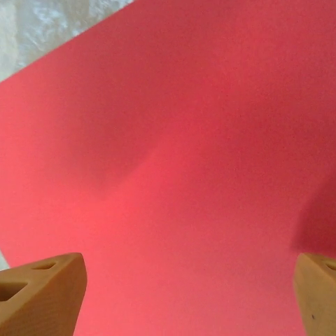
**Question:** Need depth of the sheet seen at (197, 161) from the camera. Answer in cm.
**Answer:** It's 10.4 centimeters away.

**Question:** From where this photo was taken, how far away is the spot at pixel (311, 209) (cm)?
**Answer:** The depth is 9.3 centimeters.

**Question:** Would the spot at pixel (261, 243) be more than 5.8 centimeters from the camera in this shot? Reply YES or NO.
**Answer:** YES

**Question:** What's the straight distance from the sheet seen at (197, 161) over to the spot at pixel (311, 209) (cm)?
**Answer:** I get 4.4 centimeters.

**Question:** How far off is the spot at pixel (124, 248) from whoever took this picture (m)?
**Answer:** Maybe 0.133 meters.

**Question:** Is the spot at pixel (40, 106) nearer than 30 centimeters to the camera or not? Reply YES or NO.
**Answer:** YES

